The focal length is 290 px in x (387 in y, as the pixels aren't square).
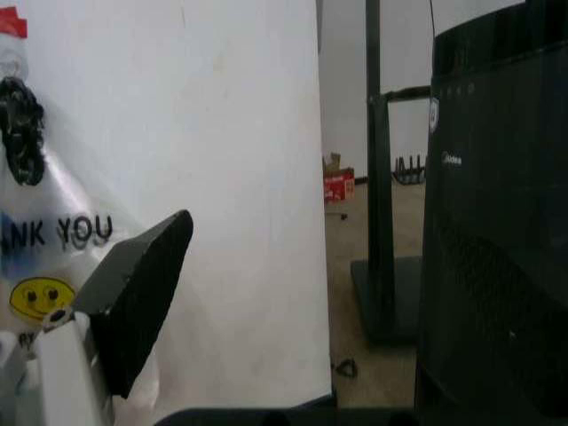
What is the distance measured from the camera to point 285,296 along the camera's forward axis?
617 mm

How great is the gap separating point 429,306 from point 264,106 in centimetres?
41.9

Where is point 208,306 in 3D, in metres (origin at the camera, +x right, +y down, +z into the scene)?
(-0.144, 0.136, 0.575)

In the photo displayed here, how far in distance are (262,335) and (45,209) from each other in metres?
0.421

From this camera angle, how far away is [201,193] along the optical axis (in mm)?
539

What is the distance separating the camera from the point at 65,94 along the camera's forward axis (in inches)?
18.10

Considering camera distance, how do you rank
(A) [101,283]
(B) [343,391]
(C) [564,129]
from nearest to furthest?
(A) [101,283] < (C) [564,129] < (B) [343,391]

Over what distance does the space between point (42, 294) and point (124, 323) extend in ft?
1.712

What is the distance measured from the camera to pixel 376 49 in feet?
3.169

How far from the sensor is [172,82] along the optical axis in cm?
49.7

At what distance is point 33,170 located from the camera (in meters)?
0.443

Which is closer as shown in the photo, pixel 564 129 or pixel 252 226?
pixel 564 129

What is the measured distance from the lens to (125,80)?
47.8cm

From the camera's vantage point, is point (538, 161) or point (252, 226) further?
point (252, 226)

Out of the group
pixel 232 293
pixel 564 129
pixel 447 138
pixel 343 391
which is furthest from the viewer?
pixel 343 391

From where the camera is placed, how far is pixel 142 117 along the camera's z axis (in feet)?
1.619

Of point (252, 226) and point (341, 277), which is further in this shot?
point (341, 277)

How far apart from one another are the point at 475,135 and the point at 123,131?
55.6 cm

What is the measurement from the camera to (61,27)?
1.461 feet

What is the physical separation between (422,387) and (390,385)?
8.19 inches

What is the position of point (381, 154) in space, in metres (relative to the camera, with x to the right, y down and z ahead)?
(0.322, -0.145, 0.919)

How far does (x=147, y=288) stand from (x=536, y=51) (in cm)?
48.6

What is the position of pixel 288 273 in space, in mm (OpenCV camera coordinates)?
(18, 93, 612)
